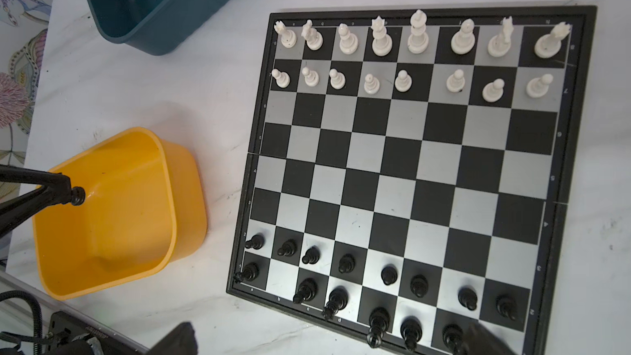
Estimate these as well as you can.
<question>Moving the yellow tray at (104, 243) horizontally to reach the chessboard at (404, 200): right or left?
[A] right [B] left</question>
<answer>A</answer>
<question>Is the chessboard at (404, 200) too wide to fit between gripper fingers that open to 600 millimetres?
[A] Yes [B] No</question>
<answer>B</answer>
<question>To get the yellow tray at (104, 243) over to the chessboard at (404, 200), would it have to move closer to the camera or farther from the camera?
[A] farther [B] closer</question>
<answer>B</answer>
